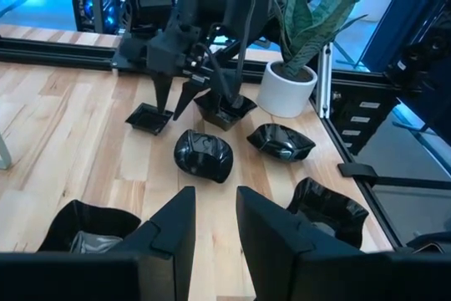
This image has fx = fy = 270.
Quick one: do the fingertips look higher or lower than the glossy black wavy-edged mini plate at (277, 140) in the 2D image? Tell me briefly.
In the 2D image, the fingertips appear lower than the glossy black wavy-edged mini plate at (277, 140).
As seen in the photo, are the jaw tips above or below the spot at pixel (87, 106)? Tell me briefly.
The jaw tips appear below the spot at pixel (87, 106) in the photo.
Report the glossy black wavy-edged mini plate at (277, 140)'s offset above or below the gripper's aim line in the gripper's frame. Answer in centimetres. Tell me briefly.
Go 7.4 cm down.
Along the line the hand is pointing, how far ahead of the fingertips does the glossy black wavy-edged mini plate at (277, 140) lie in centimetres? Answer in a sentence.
For the fingertips to be even with the glossy black wavy-edged mini plate at (277, 140), the arm must advance 32.0 cm.
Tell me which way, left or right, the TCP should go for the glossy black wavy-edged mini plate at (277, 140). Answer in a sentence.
To center on the glossy black wavy-edged mini plate at (277, 140), the arm must translate right.
